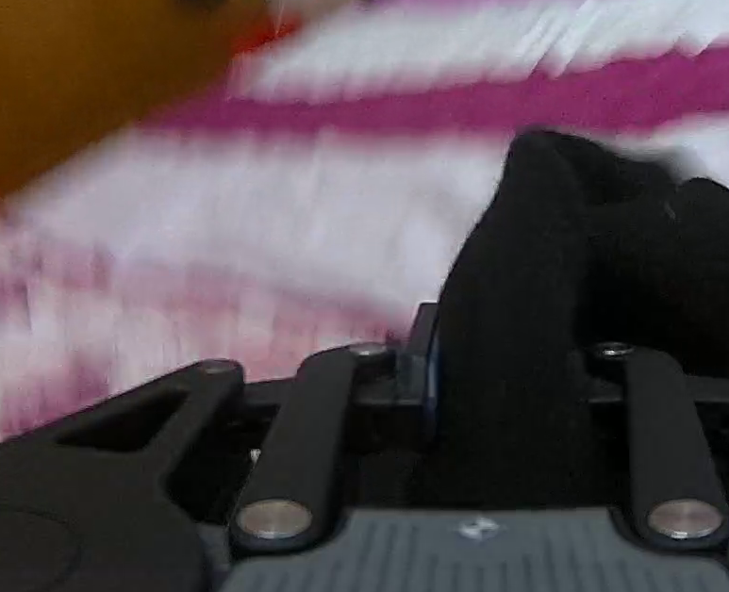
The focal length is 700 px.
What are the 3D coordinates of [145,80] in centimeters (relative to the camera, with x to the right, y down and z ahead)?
(-75.0, -68.2, 218.7)

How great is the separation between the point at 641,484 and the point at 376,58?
828 millimetres

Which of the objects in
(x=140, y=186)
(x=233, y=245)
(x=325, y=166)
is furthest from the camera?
(x=140, y=186)

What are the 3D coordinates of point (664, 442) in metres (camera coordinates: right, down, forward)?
(0.032, 0.017, 0.071)

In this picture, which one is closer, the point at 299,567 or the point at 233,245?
the point at 299,567

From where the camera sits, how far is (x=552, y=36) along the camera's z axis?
679 millimetres

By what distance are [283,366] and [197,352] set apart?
6.1 centimetres

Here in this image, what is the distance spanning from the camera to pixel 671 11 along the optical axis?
62.1cm

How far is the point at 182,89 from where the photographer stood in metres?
2.321

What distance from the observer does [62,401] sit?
1.254 feet

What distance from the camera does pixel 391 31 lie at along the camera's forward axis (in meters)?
0.932

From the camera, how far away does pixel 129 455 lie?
0.237 ft

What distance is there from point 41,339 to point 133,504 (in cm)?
44.1

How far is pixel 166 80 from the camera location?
225.8 centimetres

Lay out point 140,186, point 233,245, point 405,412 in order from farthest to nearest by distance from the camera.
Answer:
1. point 140,186
2. point 233,245
3. point 405,412

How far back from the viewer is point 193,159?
677 mm

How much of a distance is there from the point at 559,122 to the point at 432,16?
1.740 ft

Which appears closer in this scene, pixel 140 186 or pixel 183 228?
pixel 183 228

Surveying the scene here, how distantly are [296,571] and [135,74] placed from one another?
2.338 metres

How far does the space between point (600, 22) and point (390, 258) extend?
43.5 centimetres

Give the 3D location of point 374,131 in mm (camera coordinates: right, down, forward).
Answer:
(8, -142, 596)

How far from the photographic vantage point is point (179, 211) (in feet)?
1.855

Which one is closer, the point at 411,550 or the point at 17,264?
the point at 411,550
